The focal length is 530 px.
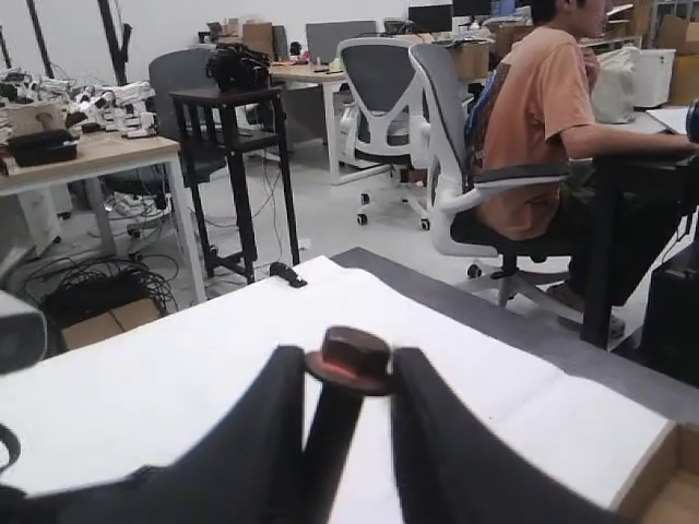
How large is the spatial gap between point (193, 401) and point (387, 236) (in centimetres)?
228.0

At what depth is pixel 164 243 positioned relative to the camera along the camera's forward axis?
2.797 metres

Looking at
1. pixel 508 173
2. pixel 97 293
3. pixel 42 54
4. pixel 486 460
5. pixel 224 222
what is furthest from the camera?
pixel 42 54

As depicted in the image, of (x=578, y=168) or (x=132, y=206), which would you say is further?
(x=132, y=206)

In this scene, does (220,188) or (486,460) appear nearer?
(486,460)

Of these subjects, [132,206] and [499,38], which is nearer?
[132,206]

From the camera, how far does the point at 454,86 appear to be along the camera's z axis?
1714 mm

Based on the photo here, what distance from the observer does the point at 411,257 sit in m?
2.537

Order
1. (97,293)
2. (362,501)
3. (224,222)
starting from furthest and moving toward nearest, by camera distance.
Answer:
(224,222) > (97,293) > (362,501)

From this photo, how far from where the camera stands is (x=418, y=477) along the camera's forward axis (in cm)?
8.8

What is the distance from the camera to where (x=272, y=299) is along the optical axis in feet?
2.383

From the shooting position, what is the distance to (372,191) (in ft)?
11.494

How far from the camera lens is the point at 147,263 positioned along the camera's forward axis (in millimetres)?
2584

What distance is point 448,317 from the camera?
65.8cm

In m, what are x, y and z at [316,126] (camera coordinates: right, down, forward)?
(-0.289, -0.935, 4.441)

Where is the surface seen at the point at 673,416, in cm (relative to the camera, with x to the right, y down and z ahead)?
(28.7, 15.8, 48.0)

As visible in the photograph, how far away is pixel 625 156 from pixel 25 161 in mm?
1604

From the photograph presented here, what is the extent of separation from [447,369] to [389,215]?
2533mm

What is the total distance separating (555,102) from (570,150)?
0.444ft

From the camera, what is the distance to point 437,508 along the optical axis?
0.074m

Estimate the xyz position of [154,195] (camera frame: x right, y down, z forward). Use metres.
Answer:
(-0.936, -0.204, 2.562)

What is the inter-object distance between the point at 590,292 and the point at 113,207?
8.540 ft

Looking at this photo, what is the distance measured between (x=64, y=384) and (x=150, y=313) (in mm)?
1345
